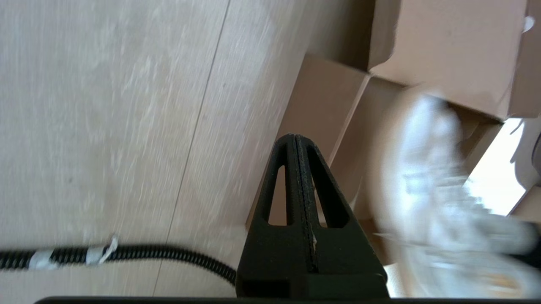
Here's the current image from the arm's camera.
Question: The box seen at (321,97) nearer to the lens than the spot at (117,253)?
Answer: yes

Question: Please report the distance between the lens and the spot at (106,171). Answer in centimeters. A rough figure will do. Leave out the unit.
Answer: 34

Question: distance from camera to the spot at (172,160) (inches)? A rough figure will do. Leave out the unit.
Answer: 15

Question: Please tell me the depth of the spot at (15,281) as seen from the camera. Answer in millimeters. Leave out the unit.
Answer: 368

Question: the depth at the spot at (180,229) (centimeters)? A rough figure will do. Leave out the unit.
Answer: 43

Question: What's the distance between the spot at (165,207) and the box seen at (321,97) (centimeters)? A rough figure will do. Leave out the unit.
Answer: 27

